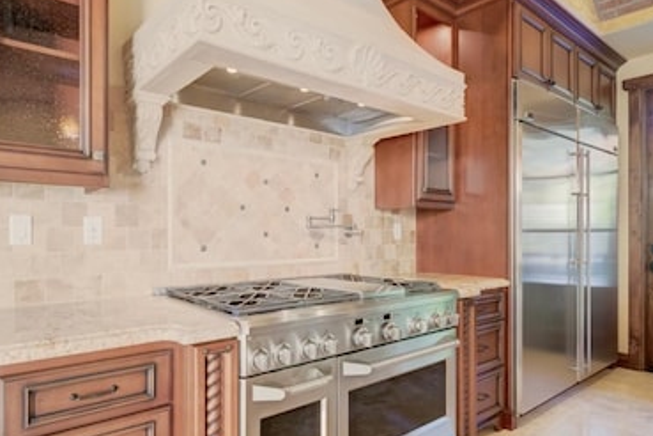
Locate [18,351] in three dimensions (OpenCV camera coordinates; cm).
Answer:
(-75, 33, 98)

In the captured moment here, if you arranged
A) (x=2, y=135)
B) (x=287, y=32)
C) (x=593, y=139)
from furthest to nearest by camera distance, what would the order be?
(x=593, y=139), (x=287, y=32), (x=2, y=135)

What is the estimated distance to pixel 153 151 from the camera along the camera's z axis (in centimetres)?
181

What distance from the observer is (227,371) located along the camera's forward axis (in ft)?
4.27

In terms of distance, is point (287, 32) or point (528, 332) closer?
point (287, 32)

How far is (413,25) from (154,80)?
177 centimetres

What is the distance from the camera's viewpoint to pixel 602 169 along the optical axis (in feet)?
12.4

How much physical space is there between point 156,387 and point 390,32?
5.81 feet

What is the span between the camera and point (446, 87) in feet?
7.49

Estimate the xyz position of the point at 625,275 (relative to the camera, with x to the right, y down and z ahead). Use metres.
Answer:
(2.58, 0.53, 4.31)

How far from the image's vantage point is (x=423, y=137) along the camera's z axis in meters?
2.82

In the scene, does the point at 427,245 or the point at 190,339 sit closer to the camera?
the point at 190,339

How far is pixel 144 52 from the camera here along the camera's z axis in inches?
65.7

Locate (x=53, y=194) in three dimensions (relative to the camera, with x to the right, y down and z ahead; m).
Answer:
(-1.09, -0.09, 1.65)

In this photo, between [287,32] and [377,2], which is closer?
[287,32]

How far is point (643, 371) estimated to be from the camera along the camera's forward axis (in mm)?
4199

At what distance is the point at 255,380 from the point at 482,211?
6.75ft

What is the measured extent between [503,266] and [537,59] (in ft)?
4.44

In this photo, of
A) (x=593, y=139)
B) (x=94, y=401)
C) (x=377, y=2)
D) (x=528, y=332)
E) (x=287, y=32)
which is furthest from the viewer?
(x=593, y=139)

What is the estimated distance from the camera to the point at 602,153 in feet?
12.4

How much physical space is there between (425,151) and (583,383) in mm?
2342

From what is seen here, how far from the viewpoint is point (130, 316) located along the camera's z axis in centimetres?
138

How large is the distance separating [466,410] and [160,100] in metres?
2.09
